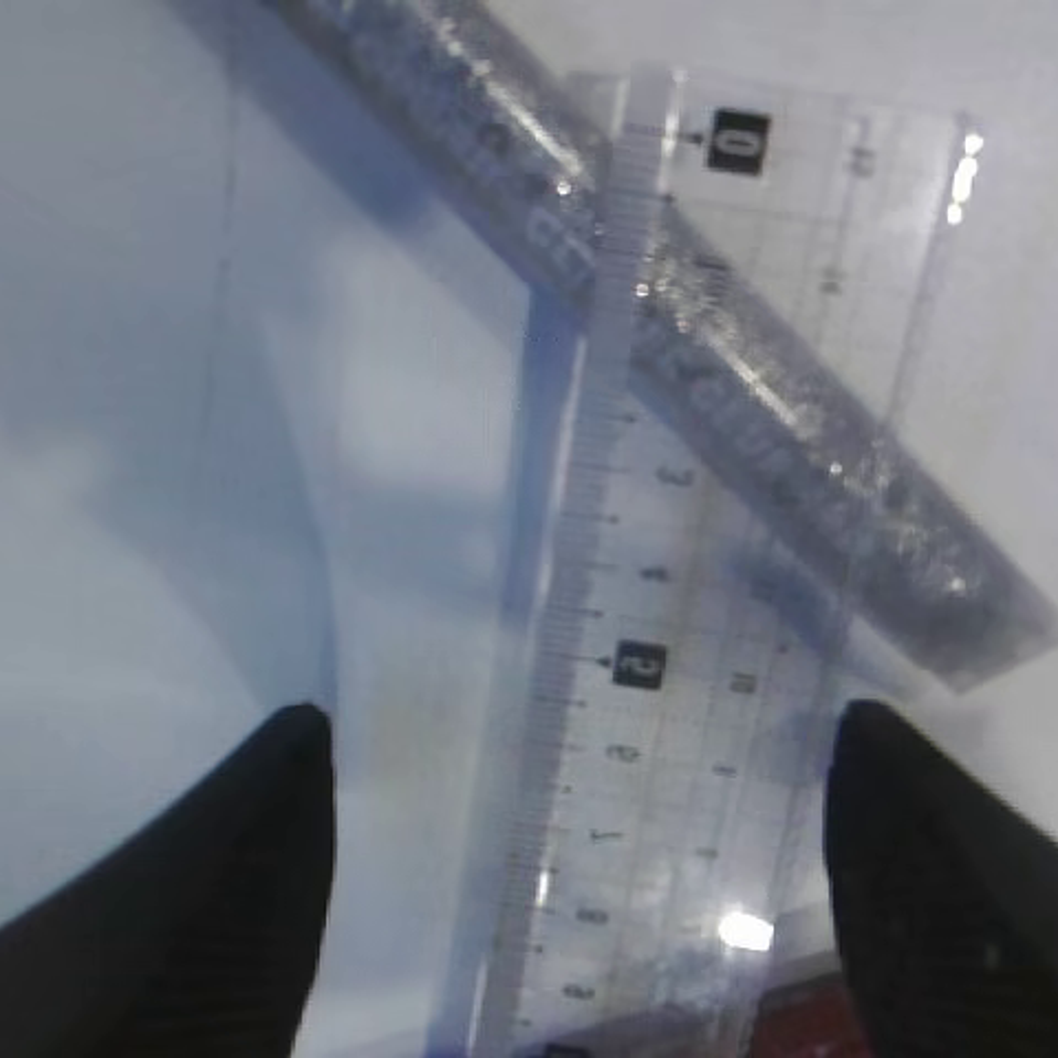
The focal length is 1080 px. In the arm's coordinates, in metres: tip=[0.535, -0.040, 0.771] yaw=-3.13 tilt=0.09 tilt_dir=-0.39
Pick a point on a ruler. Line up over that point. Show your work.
Ruler: pixel (695, 666)
Going straight down, the gripper lands at: (583, 776)
Gap right in the image ≈ 0.012 m
Gap up in the image ≈ 0.016 m
Image right, in the arm's axes = (cos(yaw), sin(yaw)) = (cos(-3.13), sin(-3.13)) = (-1.000, -0.012)
Image up, in the arm's axes = (-sin(yaw), cos(yaw)) = (0.012, -1.000)
Move = gap right × image right + gap up × image up = 0.012 × (-1.000, -0.012) + 0.016 × (0.012, -1.000) = (-0.012, -0.016) m
Target = tip + move = (0.535, -0.040) + (-0.012, -0.016) = (0.523, -0.056) m
Length of the move = √((-0.012)² + (-0.016)²) = 0.02000 m
Lined up before moving (within 0.02 m)? 0.02000 ≥ 0.02, so no
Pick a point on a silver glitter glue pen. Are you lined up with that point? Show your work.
Silver glitter glue pen: pixel (724, 369)
Going straight down, the gripper lands at: (583, 776)
Gap right in the image ≈ 0.013 m
Gap up in the image ≈ 0.048 m
Image right, in the arm's axes = (cos(yaw), sin(yaw)) = (cos(-3.13), sin(-3.13)) = (-1.000, -0.012)
Image up, in the arm's axes = (-sin(yaw), cos(yaw)) = (0.012, -1.000)
Move = gap right × image right + gap up × image up = 0.013 × (-1.000, -0.012) + 0.048 × (0.012, -1.000) = (-0.012, -0.048) m
Target = tip + move = (0.535, -0.040) + (-0.012, -0.048) = (0.523, -0.088) m
Length of the move = √((-0.012)² + (-0.048)²) = 0.049 m
Lined up (within 0.02 m)? 0.049 ≥ 0.02, so no
